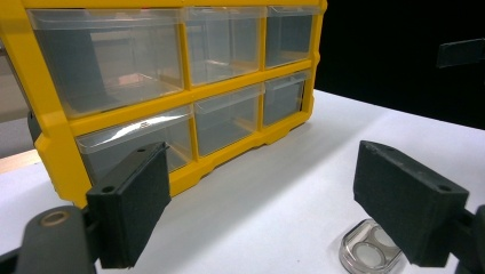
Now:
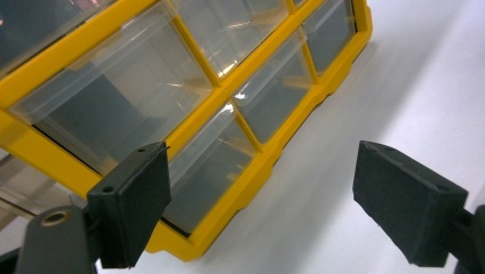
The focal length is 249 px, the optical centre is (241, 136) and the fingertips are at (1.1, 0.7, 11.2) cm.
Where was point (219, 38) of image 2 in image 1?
[199, 64]
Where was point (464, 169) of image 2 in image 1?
[336, 218]
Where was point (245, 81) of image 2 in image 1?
[210, 96]
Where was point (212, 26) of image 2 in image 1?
[198, 56]
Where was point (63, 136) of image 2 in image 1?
[50, 55]
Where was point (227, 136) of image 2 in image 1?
[171, 140]
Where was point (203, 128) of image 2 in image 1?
[158, 114]
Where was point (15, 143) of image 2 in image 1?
[13, 35]
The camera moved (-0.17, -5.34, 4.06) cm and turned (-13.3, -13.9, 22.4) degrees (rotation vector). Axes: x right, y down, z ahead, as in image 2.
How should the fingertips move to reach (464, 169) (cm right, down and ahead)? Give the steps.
Same point in image 1: (336, 218)
Lens distortion: small
Without the rotation = (336, 218) rotated by (13.3, 13.9, -22.4) degrees = (425, 107)
Shift in y = 107 - 169 = -62 px
Pixels from centre = 107 - 136 = -29 px
Depth = (focal length · move down - pixels from centre · move ahead) / shift = (249 · (-5.34) - (-29) · 4.06) / (-62) = (-1329.66 - (-117.74)) / (-62) = -1211.92 / (-62) = 19.5 cm
Right of the camera ≈ 17.8 cm
Down from the camera ≈ 2.6 cm
From the fingertips = (right, down, depth) - fingertips = (17.8, 2.6, 19.5) - (1.1, 0.7, 11.2) = (16.7, 1.9, 8.3) cm
If I closed now, would that point be between the fingertips? no
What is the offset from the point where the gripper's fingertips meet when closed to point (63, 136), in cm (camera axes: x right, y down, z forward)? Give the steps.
Same point in image 1: (50, 55)
Lens distortion: small
Without the rotation = (50, 55) rotated by (13.3, 13.9, -22.4) degrees = (98, 69)
Shift in y = 69 - 136 = -67 px
Pixels from centre = 69 - 136 = -67 px
Depth = (focal length · move down - pixels from centre · move ahead) / shift = (249 · (-5.34) - (-67) · 4.06) / (-67) = (-1329.66 - (-272.02)) / (-67) = -1057.64 / (-67) = 15.8 cm
Right of the camera = (x - centre x) · depth / focal length = (63 - 241) · 15.8 / 249 = -11.3 cm
Down from the camera = (y - centre y) · depth / focal length = (136 - 136) · 15.8 / 249 = 0.0 cm
From the fingertips = (right, down, depth) - fingertips = (-11.3, 0.0, 15.8) - (1.1, 0.7, 11.2) = (-12.4, -0.7, 4.6) cm
If I closed now, would that point be between the fingertips? no
